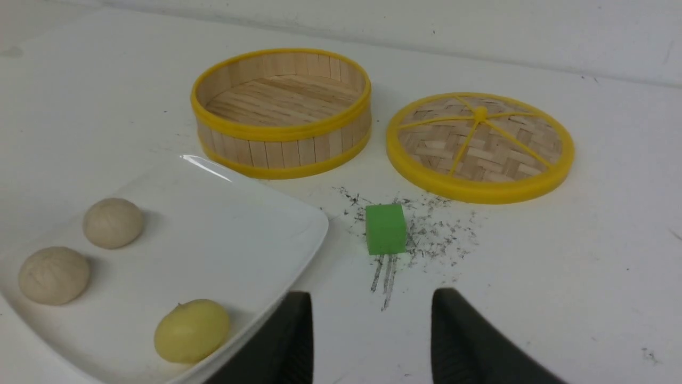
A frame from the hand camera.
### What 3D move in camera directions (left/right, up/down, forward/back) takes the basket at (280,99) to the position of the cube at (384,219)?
right: 4.9 inches, down: 6.0 inches and back: 7.6 inches

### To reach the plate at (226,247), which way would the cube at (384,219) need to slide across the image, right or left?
left

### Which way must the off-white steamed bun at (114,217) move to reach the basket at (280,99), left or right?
right

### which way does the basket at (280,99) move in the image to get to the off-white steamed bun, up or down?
down

